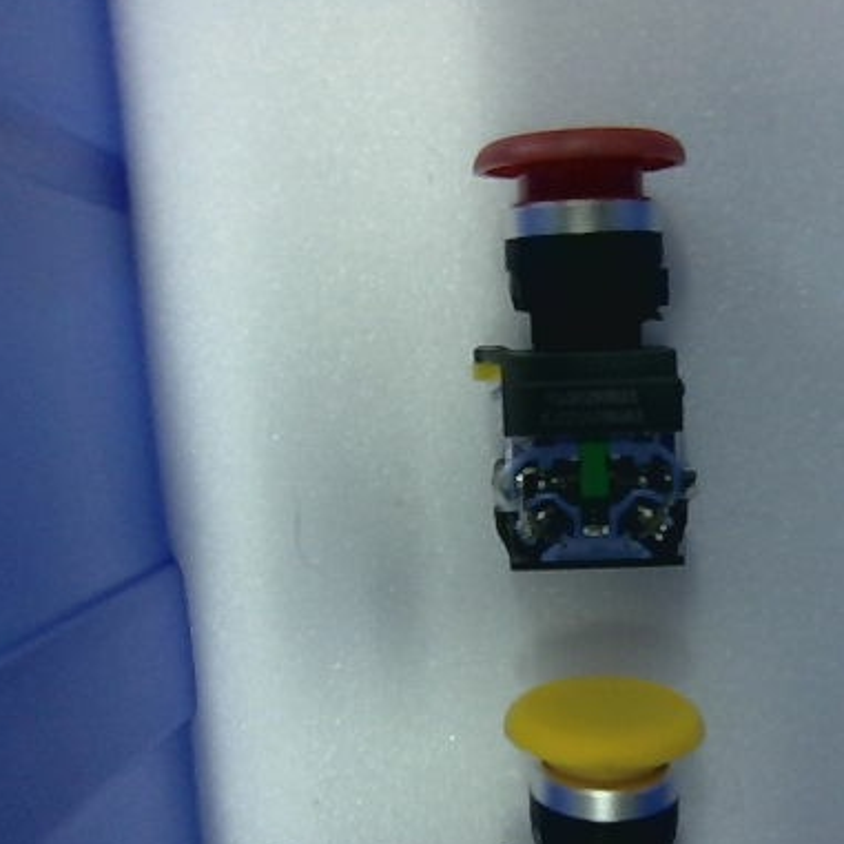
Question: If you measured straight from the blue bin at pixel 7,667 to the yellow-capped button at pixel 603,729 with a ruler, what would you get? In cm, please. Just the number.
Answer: 10.3

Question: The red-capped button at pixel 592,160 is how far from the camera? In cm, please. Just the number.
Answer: 17.6

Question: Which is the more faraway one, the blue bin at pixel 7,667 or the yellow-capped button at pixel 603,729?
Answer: yellow-capped button

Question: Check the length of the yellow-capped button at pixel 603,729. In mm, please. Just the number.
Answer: 39

